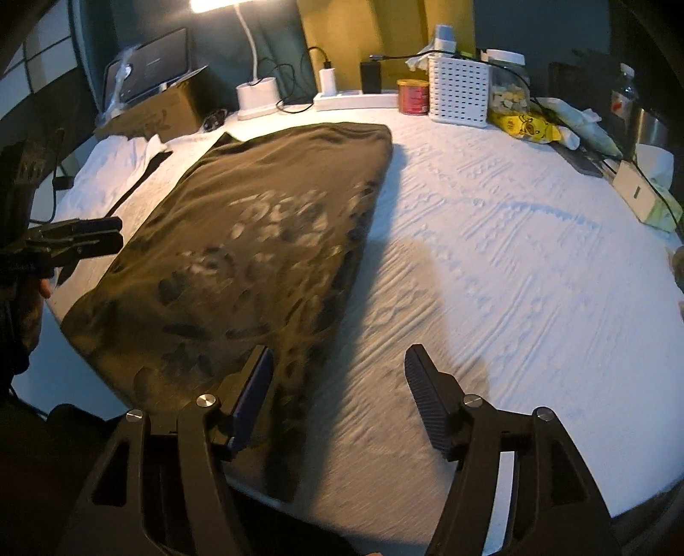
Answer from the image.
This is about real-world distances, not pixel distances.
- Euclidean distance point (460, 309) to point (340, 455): 4.2 inches.
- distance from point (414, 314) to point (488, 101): 15.0 inches.
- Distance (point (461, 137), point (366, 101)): 8.1 inches.
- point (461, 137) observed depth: 12.0 inches.
